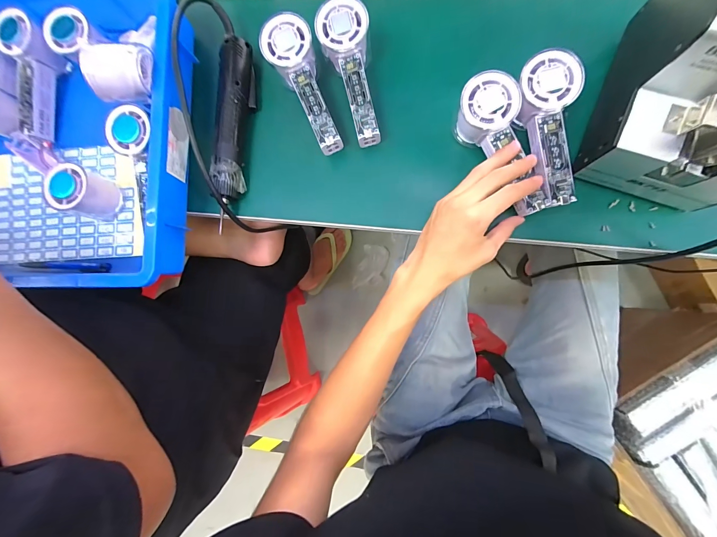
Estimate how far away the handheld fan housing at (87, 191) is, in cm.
38.8
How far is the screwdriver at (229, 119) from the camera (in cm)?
38.7
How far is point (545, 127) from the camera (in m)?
0.31
